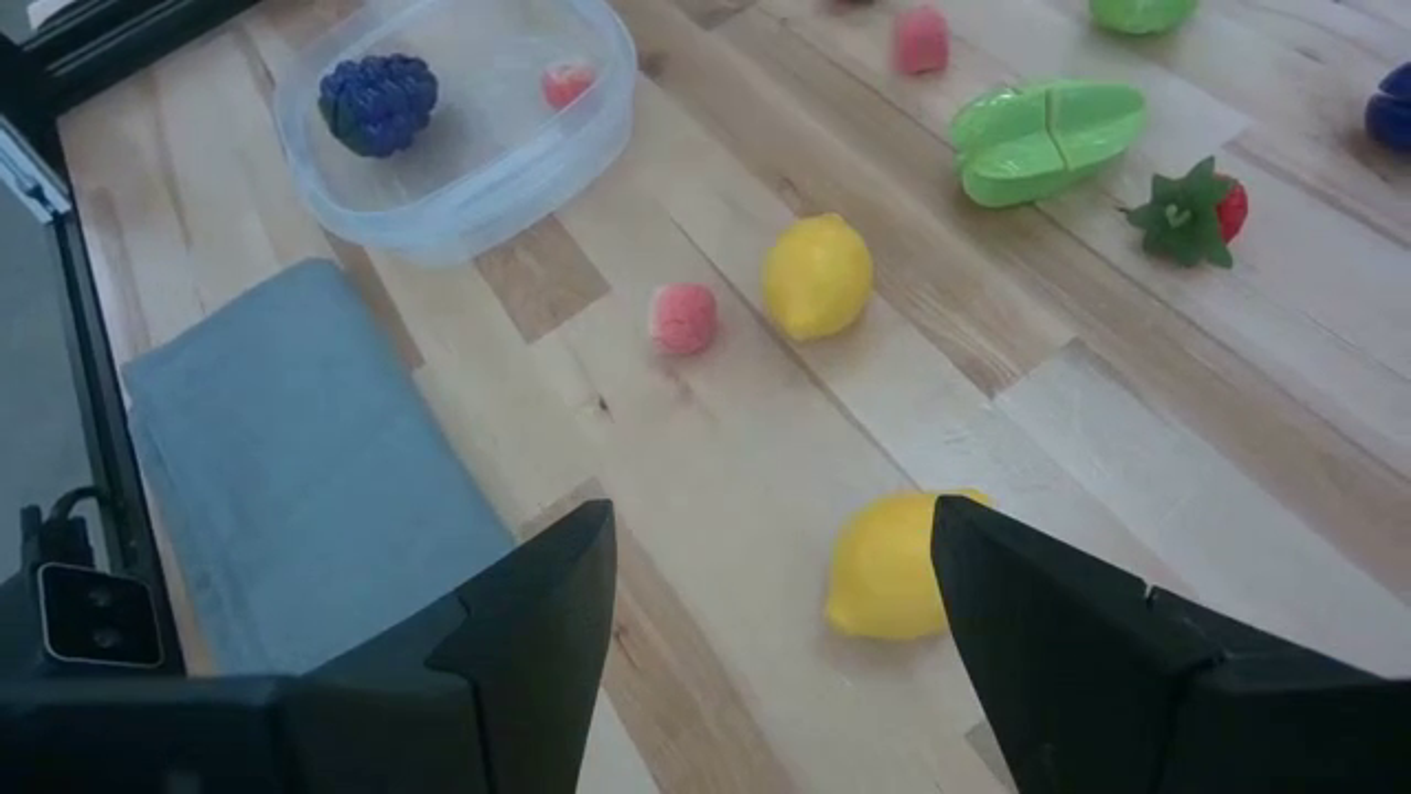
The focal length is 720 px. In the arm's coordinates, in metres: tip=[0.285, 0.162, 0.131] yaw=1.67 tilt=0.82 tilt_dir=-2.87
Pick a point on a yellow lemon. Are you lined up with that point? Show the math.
Yellow lemon: at (896, 561)
Spot straight below the gripper: (823, 646)
Gap right in the image: about 0.025 m
Gap up in the image: about 0.020 m
Image right, in the arm's axes = (cos(yaw), sin(yaw)) = (cos(1.67), sin(1.67)) = (-0.099, 0.995)
Image up, in the arm's axes = (-sin(yaw), cos(yaw)) = (-0.995, -0.099)
Move = gap right * image right + gap up * image up = 0.025 * (-0.099, 0.995) + 0.020 * (-0.995, -0.099) = (-0.022, 0.023) m
Target = tip + move = (0.285, 0.162) + (-0.022, 0.023) = (0.263, 0.185) m
Distance to move = sqrt((-0.022)^2 + 0.023^2) = 0.032 m
Lined up (within 0.02 m)? 0.032 >= 0.02, so no
